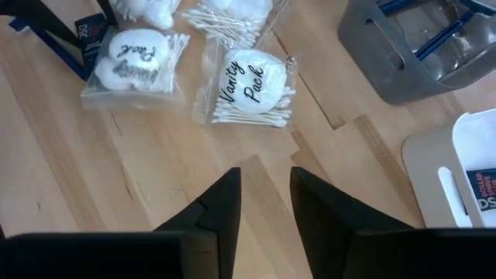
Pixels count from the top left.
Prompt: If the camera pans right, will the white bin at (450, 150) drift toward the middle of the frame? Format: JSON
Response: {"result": "yes"}

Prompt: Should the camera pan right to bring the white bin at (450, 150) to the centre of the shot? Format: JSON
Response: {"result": "yes"}

